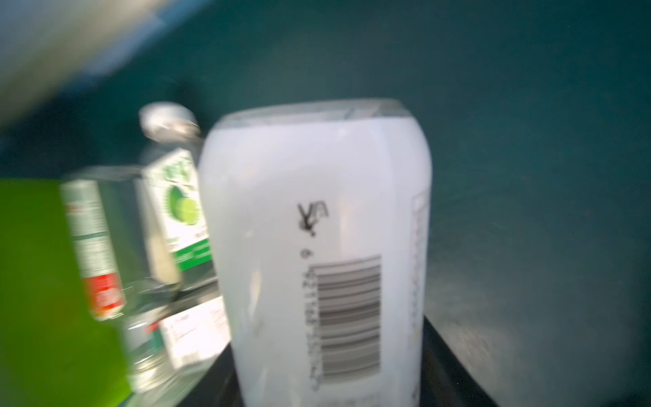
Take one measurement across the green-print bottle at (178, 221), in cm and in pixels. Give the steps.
Physical span ≈ 16.7 cm
Opposite edges: (166, 102), (186, 290)
Span in pixels = √((186 - 166)² + (290 - 102)²) = 189 px
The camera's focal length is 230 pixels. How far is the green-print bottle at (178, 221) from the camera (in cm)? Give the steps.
Depth = focal length · physical span / span in pixels = 230 · 16.7 / 189 = 20.3 cm
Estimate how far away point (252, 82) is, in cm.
22.9
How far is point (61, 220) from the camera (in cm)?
22.0
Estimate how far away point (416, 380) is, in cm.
6.2
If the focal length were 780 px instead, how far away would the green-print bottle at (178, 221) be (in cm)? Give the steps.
Depth = focal length · physical span / span in pixels = 780 · 16.7 / 189 = 68.9 cm
